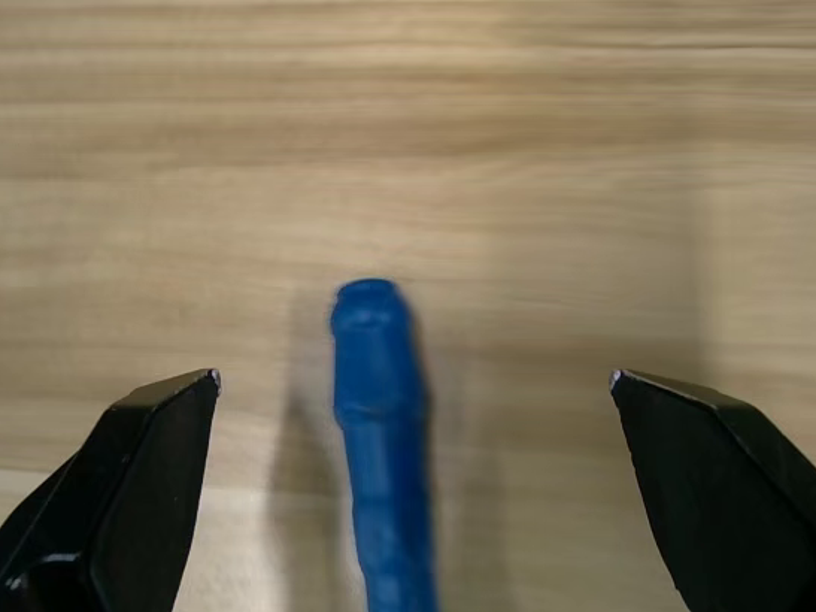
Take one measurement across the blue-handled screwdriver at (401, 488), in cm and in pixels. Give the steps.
Actual size ≈ 1.8 cm
Opposite edges: (350, 494), (429, 486)
Size in pixels = √((429 − 350)² + (494 − 486)²) = 79 px
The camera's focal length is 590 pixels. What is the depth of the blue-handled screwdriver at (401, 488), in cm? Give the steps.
Distance from the camera = focal length × actual size / size in pixels = 590 × 1.8 / 79 = 13.4 cm
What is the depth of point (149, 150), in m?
0.17
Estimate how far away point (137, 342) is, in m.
0.15
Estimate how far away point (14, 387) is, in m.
0.15
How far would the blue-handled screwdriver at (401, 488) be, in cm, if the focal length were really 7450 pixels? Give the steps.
Distance from the camera = focal length × actual size / size in pixels = 7450 × 1.8 / 79 = 169.7 cm
